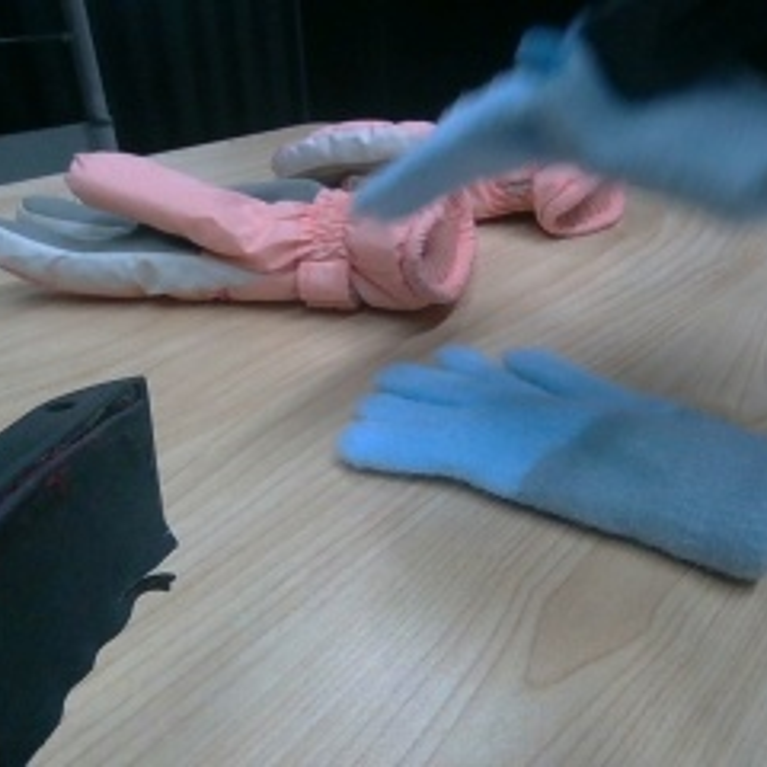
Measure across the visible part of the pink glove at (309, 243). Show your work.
Actual size ≈ 14.0 cm
Opposite edges: (140, 222), (469, 263)
Size in the image = sqrt((469 - 140)^2 + (263 - 222)^2) = 332 px
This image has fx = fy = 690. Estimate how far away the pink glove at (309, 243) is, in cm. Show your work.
Distance from the camera = focal length * actual size / size in the image = 690 * 14.0 / 332 = 29.1 cm
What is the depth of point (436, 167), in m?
0.17
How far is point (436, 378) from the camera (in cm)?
23.3
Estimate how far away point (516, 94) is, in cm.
15.9
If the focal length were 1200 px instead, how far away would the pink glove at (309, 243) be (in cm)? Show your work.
Distance from the camera = focal length * actual size / size in the image = 1200 * 14.0 / 332 = 50.6 cm
